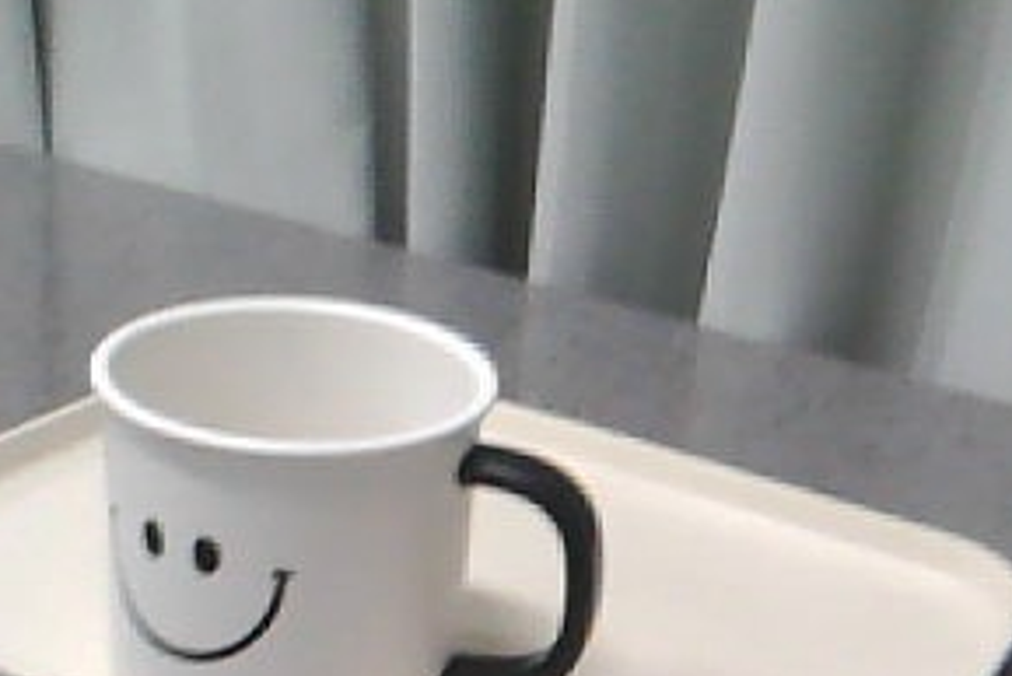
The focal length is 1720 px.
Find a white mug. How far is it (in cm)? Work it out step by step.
Pixel: (295, 457)
Opposite edges: (108, 544), (590, 506)
Size in pixels = √((590 - 108)² + (544 - 506)²) = 483 px
Real size ≈ 11.0 cm
Distance from the camera = focal length · real size / size in pixels = 1720 · 11.0 / 483 = 39.2 cm
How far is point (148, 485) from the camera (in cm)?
37.9
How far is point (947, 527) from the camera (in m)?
0.57
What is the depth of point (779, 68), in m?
0.67
